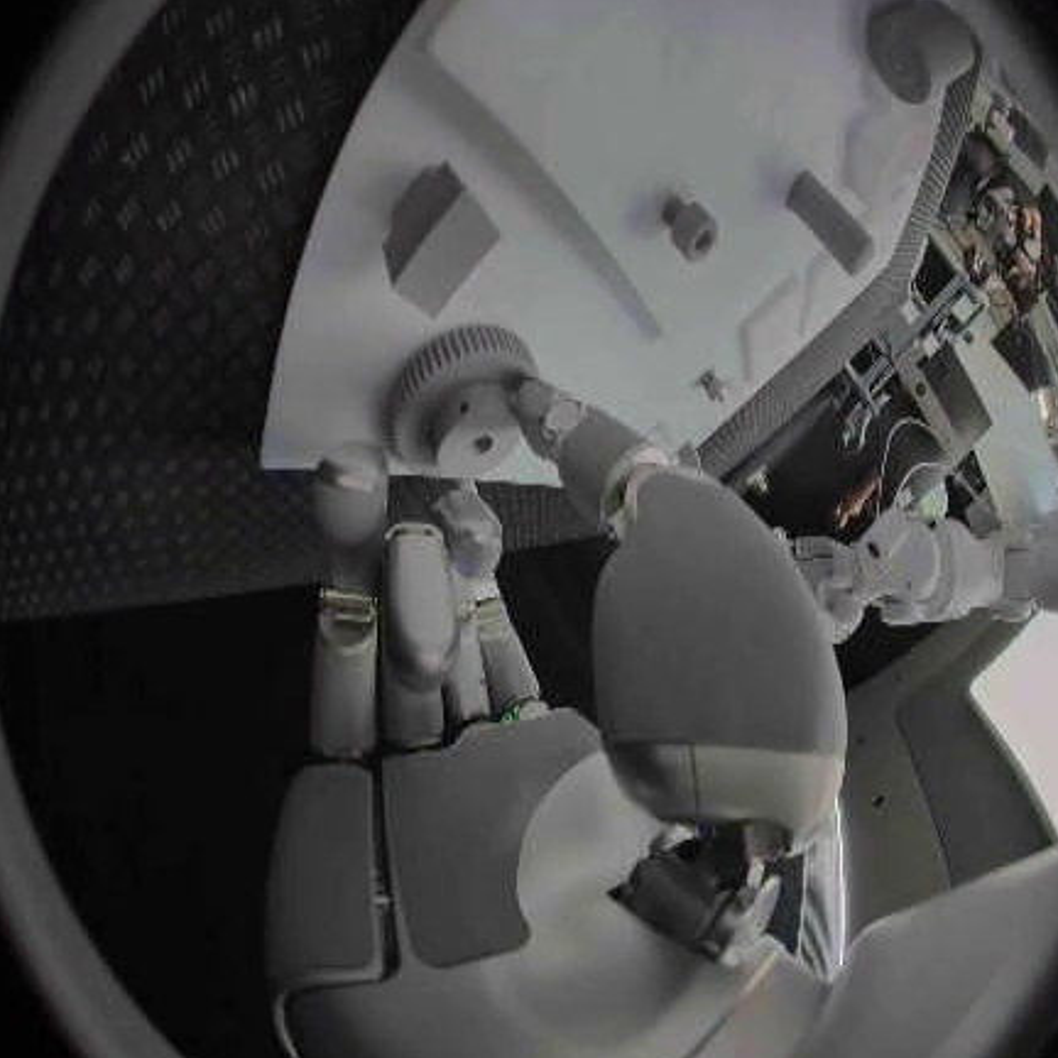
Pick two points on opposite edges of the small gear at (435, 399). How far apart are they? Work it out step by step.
True size ≈ 5.4 cm
Opposite edges: (390, 441), (510, 332)
Size in pixels = √((510 − 390)² + (441 − 332)²) = 162 px
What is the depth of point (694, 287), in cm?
11.8
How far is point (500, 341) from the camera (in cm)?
10.6
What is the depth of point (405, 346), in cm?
9.5
